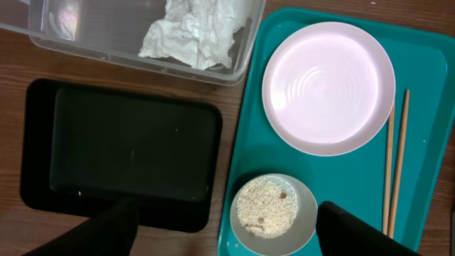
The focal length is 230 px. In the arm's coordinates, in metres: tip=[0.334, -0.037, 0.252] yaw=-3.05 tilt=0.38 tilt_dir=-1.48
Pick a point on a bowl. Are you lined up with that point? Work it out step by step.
Bowl: pixel (281, 245)
Where the gripper would land: (226, 138)
Error right in the image ≈ 0.081 m
Error up in the image ≈ -0.152 m
Image right, in the arm's axes = (cos(yaw), sin(yaw)) = (cos(-3.05), sin(-3.05)) = (-0.996, -0.091)
Image up, in the arm's axes = (-sin(yaw), cos(yaw)) = (0.091, -0.996)
Move = error right × image right + error up × image up = 0.081 × (-0.996, -0.091) + (-0.152) × (0.091, -0.996) = (-0.095, 0.144) m
Goal = tip + move = (0.334, -0.037) + (-0.095, 0.144) = (0.239, 0.107) m
Distance to move = √((-0.095)² + 0.144²) = 0.173 m
Lined up (within 0.02 m)? 0.173 ≥ 0.02, so no
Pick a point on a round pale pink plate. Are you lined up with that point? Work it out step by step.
Round pale pink plate: pixel (329, 82)
Where the gripper would land: (226, 138)
Error right in the image ≈ 0.147 m
Error up in the image ≈ 0.085 m
Image right, in the arm's axes = (cos(yaw), sin(yaw)) = (cos(-3.05), sin(-3.05)) = (-0.996, -0.091)
Image up, in the arm's axes = (-sin(yaw), cos(yaw)) = (0.091, -0.996)
Move = error right × image right + error up × image up = 0.147 × (-0.996, -0.091) + 0.085 × (0.091, -0.996) = (-0.139, -0.098) m
Goal = tip + move = (0.334, -0.037) + (-0.139, -0.098) = (0.195, -0.135) m
Distance to move = √((-0.139)² + (-0.098)²) = 0.170 m
Lined up (within 0.02 m)? 0.170 ≥ 0.02, so no
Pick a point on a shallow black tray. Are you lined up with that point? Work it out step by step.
Shallow black tray: pixel (119, 144)
Where the gripper would land: (226, 138)
Error right in the image ≈ -0.165 m
Error up in the image ≈ -0.013 m
Image right, in the arm's axes = (cos(yaw), sin(yaw)) = (cos(-3.05), sin(-3.05)) = (-0.996, -0.091)
Image up, in the arm's axes = (-sin(yaw), cos(yaw)) = (0.091, -0.996)
Move = error right × image right + error up × image up = -0.165 × (-0.996, -0.091) + (-0.013) × (0.091, -0.996) = (0.163, 0.028) m
Goal = tip + move = (0.334, -0.037) + (0.163, 0.028) = (0.497, -0.009) m
Distance to move = √(0.163² + 0.028²) = 0.165 m
Lined up (within 0.02 m)? 0.165 ≥ 0.02, so no
